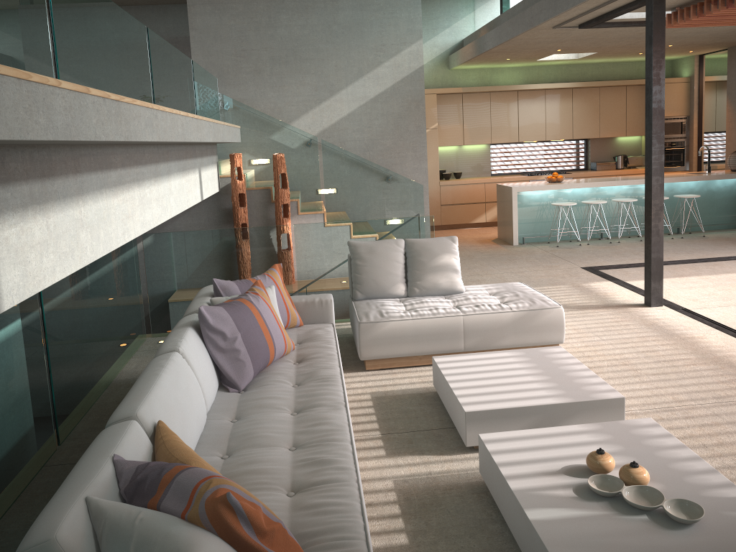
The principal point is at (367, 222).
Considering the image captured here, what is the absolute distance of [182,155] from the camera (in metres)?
5.57

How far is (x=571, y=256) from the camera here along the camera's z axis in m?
8.66

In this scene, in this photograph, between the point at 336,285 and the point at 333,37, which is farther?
the point at 333,37

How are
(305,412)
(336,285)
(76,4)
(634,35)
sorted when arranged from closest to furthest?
(76,4) < (305,412) < (336,285) < (634,35)

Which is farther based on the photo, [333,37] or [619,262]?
[333,37]

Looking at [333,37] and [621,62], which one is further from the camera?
[621,62]

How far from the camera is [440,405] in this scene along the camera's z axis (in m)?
4.11

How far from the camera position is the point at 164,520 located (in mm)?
1727

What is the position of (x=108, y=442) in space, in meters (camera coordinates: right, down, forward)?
(-0.88, 0.74, 2.15)

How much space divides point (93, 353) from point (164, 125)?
1905 millimetres

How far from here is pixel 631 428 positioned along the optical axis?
10.3ft

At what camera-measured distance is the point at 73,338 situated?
414 centimetres

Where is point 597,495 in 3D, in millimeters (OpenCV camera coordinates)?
(931, 1106, 2575)

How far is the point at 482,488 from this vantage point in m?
3.12

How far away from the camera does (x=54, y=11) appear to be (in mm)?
2600

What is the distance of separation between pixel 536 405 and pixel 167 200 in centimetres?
306

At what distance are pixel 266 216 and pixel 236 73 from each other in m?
2.41

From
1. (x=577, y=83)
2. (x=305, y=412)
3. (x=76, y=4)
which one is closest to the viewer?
(x=76, y=4)

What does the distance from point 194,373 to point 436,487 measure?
133 centimetres

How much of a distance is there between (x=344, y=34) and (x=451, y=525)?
7513mm

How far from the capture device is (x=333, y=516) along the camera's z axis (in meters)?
2.25

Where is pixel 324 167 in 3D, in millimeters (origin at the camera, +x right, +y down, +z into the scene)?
(-548, -700, 7998)

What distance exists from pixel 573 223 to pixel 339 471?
7.75m
